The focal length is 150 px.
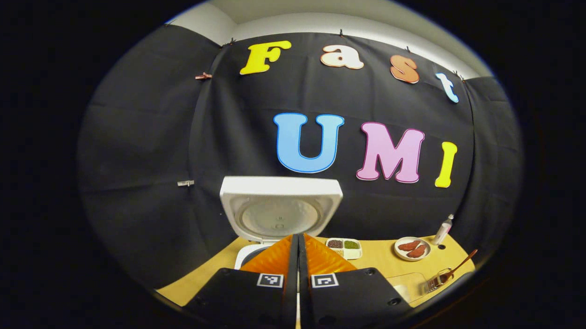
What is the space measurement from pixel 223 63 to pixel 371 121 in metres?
1.023

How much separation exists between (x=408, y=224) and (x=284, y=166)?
74.9cm

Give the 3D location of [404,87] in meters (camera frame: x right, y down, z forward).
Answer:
(0.586, -0.469, 0.520)

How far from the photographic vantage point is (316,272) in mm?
75

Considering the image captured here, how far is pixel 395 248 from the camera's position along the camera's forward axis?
0.439 m

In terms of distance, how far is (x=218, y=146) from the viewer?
75.7 cm

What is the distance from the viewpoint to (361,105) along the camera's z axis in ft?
1.980

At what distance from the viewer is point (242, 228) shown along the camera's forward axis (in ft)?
0.896

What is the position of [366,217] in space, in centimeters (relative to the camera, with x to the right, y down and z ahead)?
(35.4, 29.3, 62.2)

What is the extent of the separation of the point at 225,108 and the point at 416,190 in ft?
3.672

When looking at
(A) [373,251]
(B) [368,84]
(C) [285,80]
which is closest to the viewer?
(A) [373,251]

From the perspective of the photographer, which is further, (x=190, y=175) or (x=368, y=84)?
(x=190, y=175)

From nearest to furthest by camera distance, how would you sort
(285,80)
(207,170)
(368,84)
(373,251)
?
1. (373,251)
2. (368,84)
3. (285,80)
4. (207,170)

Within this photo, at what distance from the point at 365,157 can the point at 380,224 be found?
15.59 inches

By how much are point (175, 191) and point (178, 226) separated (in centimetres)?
23.6

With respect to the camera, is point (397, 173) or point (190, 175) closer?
point (397, 173)

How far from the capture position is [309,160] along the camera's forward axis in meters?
0.683

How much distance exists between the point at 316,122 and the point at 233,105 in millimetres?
467

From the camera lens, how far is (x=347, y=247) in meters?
0.518

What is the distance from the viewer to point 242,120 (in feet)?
2.397

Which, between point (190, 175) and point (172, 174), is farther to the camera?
point (190, 175)

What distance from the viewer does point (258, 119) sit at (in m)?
0.716

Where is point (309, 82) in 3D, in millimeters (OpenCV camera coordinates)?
(81, -465, 640)
